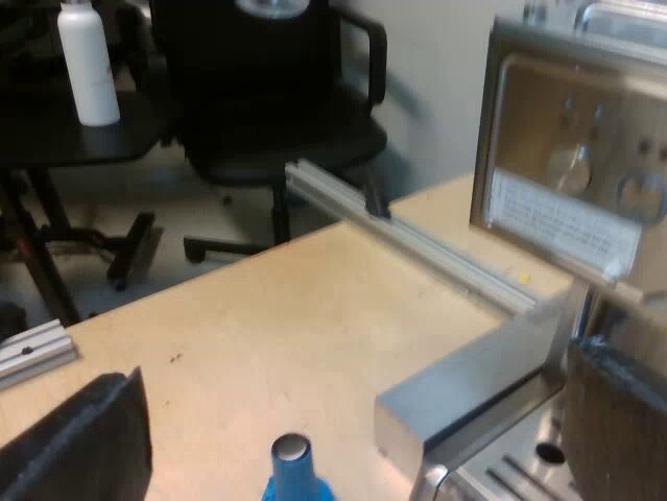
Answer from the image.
**Please verify whether the lens is less than 0.9 m from the black office chair near column 271, row 115. Write 1 for yes and 0 for no.**
0

**What is the distance between the camera and the white bottle near column 88, row 65?**
approx. 1.120 m

**If I drew a straight line from the wooden table near column 261, row 324 to the white bottle near column 88, row 65, how long would it be?**
approx. 0.743 m

**Looking at this photo, what's the depth of the blue tamper near column 292, row 472?**
approx. 0.382 m

**distance from the black office chair near column 271, row 115 to the blue tamper near column 292, row 472?**
approx. 1.299 m

